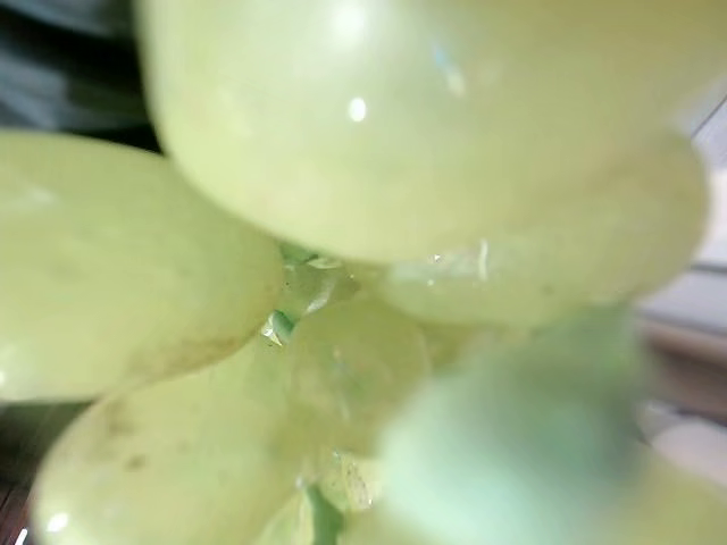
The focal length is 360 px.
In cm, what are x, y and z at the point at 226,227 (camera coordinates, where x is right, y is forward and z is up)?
(-2.1, 6.2, 1.1)

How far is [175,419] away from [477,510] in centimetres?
7.6

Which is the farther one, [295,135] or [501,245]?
[501,245]

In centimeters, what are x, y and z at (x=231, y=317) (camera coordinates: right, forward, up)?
(-2.2, 6.9, -0.5)

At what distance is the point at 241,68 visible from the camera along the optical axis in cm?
4.9

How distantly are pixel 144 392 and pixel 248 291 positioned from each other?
41mm

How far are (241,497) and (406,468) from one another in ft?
0.137

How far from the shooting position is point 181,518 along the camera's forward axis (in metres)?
0.073

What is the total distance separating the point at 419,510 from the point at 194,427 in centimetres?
5.9

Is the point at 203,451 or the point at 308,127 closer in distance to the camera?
the point at 308,127

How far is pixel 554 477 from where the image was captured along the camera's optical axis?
119mm

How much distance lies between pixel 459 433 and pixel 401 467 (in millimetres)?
20

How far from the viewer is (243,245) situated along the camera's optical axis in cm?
6.5

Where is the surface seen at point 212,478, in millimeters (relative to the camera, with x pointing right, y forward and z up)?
(-29, 77, -40)

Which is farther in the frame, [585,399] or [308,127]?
[585,399]

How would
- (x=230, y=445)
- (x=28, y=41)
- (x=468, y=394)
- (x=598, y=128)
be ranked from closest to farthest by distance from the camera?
(x=28, y=41) < (x=598, y=128) < (x=230, y=445) < (x=468, y=394)

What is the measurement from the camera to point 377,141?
5.1cm

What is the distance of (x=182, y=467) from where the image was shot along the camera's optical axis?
0.258ft

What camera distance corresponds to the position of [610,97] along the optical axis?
0.209 feet

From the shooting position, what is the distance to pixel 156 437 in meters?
0.087

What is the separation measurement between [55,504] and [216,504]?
4.5 cm

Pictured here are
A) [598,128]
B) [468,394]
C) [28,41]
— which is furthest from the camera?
[468,394]

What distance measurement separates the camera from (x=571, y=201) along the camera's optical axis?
7.4 cm
